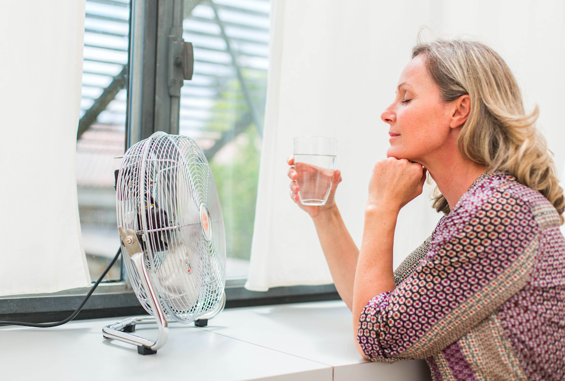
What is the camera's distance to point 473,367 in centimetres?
88

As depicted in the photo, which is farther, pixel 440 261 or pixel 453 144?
pixel 453 144

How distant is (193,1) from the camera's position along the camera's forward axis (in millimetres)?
1524

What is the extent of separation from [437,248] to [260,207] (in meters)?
0.64

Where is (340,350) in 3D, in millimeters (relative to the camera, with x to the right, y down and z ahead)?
(128, 355, 1035)

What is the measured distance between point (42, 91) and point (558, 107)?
188cm

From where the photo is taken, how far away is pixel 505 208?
869 mm

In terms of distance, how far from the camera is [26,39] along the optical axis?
1089 millimetres

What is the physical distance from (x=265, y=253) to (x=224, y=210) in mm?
281

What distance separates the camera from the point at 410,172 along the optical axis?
1.11 m

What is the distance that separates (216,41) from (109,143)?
0.50m

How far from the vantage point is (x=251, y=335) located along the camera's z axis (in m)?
1.15

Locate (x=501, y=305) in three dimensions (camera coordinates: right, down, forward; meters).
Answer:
(0.41, 0.22, 0.87)

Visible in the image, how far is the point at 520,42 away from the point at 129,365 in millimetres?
1821

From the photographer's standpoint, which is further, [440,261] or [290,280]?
[290,280]

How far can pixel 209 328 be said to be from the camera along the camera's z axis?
1.19m

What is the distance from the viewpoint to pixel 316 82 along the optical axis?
1493 mm

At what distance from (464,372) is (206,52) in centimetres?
121

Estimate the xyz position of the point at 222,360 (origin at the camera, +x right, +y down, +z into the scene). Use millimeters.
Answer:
(-117, 332, 912)

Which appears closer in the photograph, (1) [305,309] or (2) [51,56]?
(2) [51,56]

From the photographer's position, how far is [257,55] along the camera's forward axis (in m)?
1.64

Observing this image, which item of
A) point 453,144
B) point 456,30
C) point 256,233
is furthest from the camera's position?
point 456,30

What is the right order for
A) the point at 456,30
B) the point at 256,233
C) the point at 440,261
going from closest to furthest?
1. the point at 440,261
2. the point at 256,233
3. the point at 456,30
